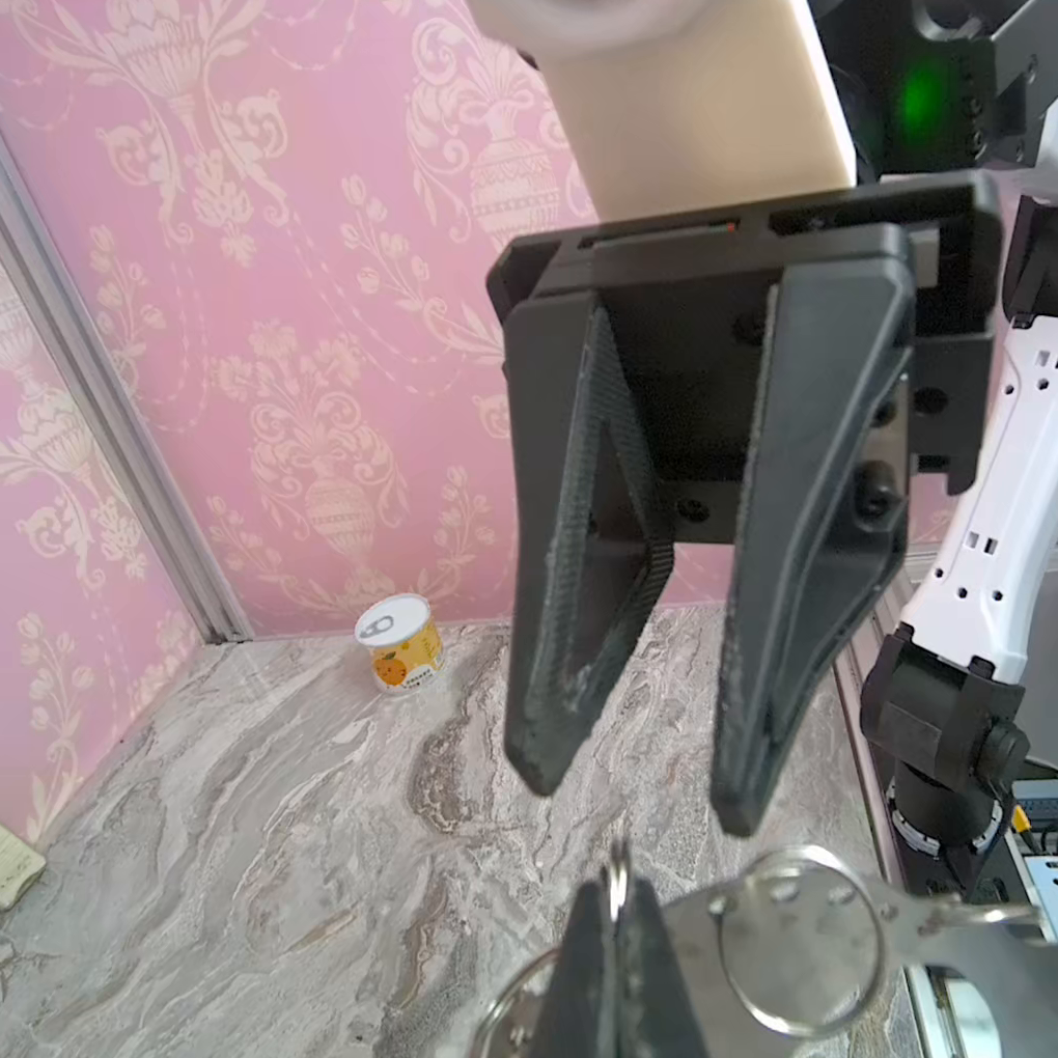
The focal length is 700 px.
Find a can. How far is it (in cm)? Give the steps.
Pixel: (394, 628)
Edges: (384, 599), (415, 686)
Span in the image = sqrt((415 - 384)^2 + (686 - 599)^2) = 92 px
True span: about 8.7 cm
Distance from the camera = focal length * true span / span in the image = 700 * 8.7 / 92 = 66.2 cm
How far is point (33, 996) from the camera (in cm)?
50.5
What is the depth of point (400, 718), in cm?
67.4
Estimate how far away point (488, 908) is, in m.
0.500
